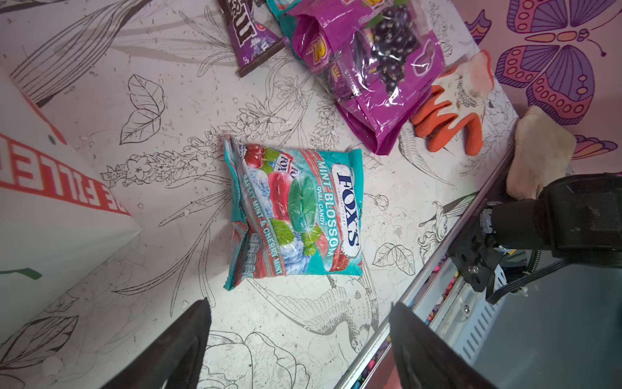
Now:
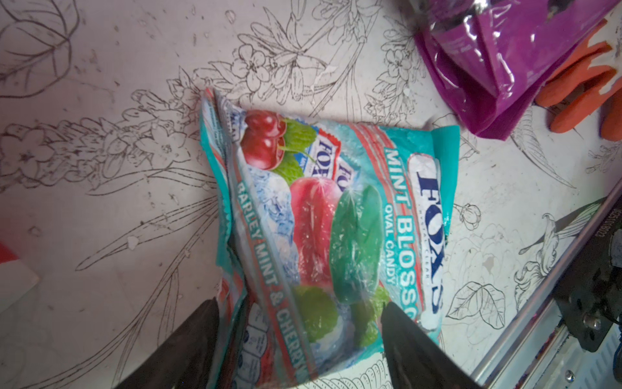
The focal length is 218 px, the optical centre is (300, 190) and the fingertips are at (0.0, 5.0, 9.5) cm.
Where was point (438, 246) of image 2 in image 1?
[351, 210]
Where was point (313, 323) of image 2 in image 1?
[281, 237]
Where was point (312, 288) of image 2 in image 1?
[280, 221]
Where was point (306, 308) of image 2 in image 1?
[277, 229]
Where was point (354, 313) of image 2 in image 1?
[303, 237]
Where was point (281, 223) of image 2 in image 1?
[264, 191]
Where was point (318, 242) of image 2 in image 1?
[282, 200]
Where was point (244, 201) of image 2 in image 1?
[246, 182]
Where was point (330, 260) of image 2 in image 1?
[288, 209]
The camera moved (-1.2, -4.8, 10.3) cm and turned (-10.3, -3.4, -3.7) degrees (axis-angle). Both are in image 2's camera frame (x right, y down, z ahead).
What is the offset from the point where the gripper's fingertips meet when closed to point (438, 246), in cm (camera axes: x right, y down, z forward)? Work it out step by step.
In image 1: (351, 210)
Lens distortion: small
Without the rotation = (351, 210) rotated by (10.3, 3.4, 3.7) degrees = (365, 174)
Disparity in x = 365 − 438 = -73 px
Pixels from centre = 365 − 300 = 65 px
Depth = (focal length × move right − pixels from centre × move ahead) ÷ disparity = (218 × (-1.2) − 65 × 10.3) ÷ (-73) = (-261.6 − 669.5) ÷ (-73) = -931.1 ÷ (-73) = 12.8 cm
Right of the camera ≈ 8.1 cm
Down from the camera ≈ 3.1 cm
From the fingertips = (right, down, depth) − fingertips = (8.1, 3.1, 12.8) − (0.0, 5.0, 9.5) = (8.1, -1.9, 3.3) cm
Between the fingers? no
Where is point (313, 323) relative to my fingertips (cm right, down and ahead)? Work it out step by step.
In image 1: (281, 237)
Lens distortion: small
Without the rotation = (281, 237) rotated by (10.3, 3.4, 3.7) degrees = (293, 196)
Disparity in y = 196 − 323 = -127 px
Pixels from centre = 196 − 190 = 6 px
Depth = (focal length × move down − pixels from centre × move ahead) ÷ disparity = (218 × (-4.8) − 6 × 10.3) ÷ (-127) = (-1046.4 − 61.8) ÷ (-127) = -1108.2 ÷ (-127) = 8.7 cm
Right of the camera ≈ 0.5 cm
Down from the camera ≈ 5.0 cm
From the fingertips = (right, down, depth) − fingertips = (0.5, 5.0, 8.7) − (0.0, 5.0, 9.5) = (0.5, 0.0, -0.8) cm
Between the fingers? yes
